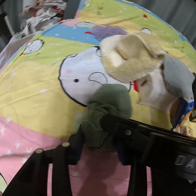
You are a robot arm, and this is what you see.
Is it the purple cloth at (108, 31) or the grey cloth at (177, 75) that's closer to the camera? The grey cloth
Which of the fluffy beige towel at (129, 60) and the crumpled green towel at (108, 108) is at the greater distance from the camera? The fluffy beige towel
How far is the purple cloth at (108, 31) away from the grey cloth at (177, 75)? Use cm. Roughly 22.0cm
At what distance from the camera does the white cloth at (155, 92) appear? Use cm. Roughly 12.3cm
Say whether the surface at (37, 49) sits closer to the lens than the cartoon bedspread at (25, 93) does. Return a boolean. False
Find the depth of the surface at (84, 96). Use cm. Roughly 14.5cm
